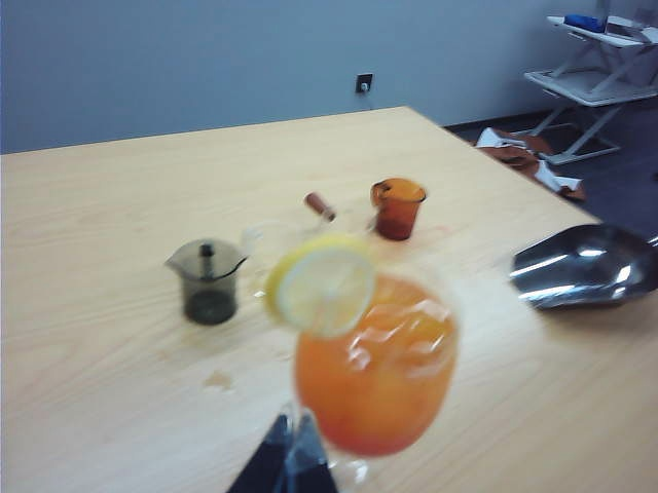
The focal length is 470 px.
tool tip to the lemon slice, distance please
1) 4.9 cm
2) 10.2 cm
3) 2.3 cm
2) 10.2 cm
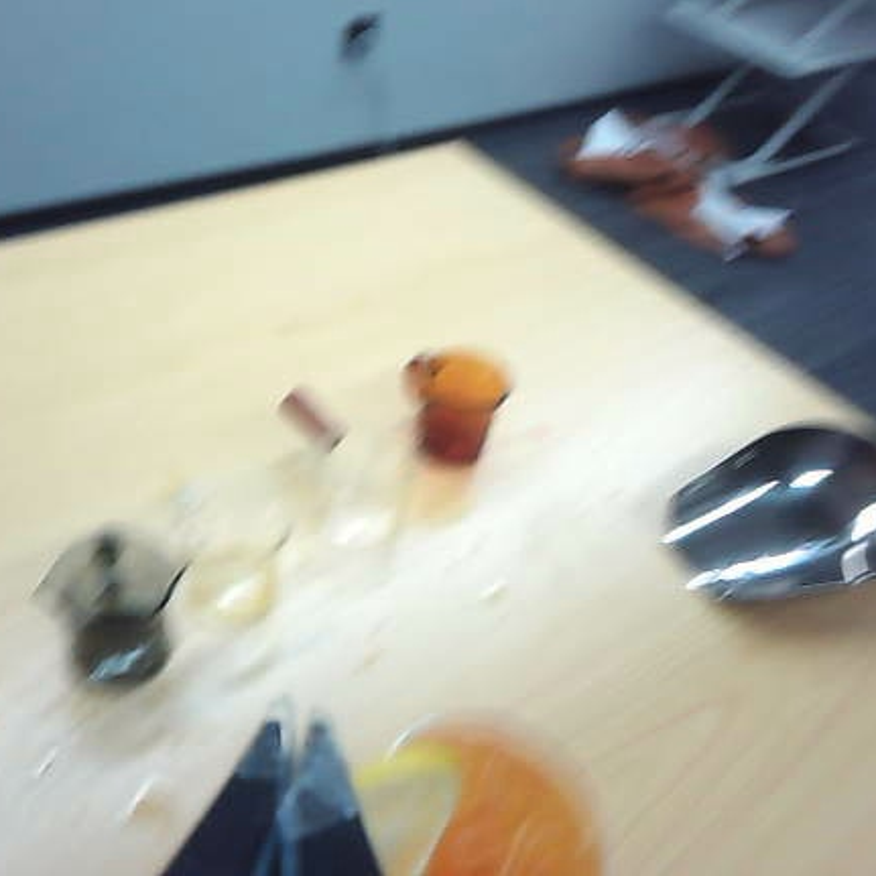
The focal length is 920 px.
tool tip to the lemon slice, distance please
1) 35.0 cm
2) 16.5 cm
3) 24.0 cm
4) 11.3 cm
2) 16.5 cm
